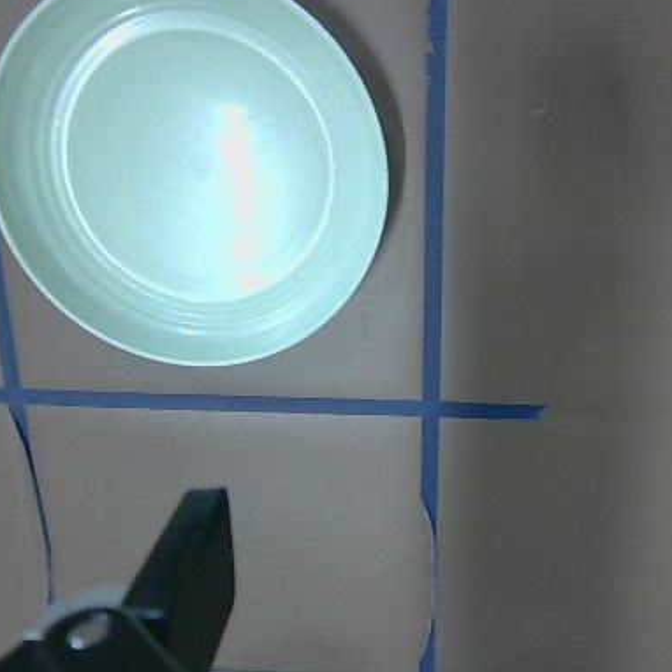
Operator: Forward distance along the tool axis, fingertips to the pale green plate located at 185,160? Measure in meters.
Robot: Approx. 0.273 m
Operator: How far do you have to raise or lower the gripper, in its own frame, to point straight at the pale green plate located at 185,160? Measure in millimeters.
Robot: Up 58 mm
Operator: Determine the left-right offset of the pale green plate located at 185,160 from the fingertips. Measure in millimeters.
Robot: Left 135 mm
